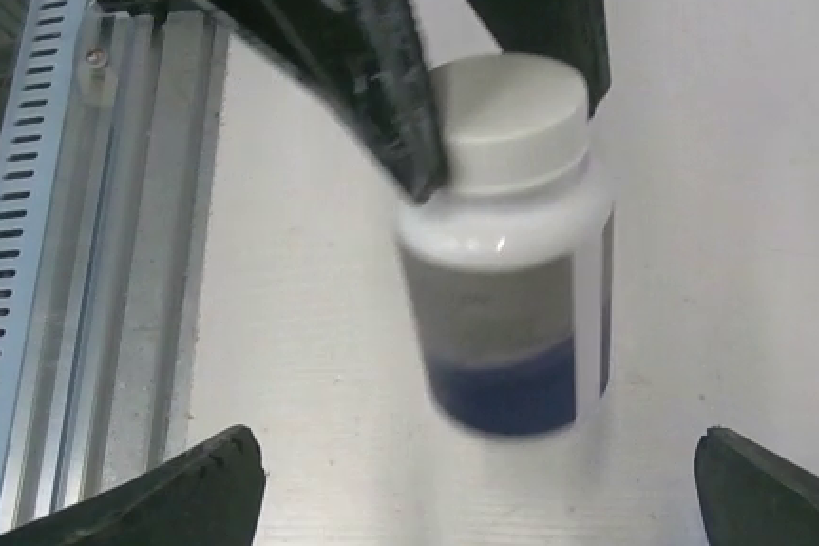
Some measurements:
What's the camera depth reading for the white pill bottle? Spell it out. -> Fifteen centimetres
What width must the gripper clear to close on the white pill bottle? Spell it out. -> Five centimetres
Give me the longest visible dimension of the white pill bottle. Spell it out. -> Nine centimetres
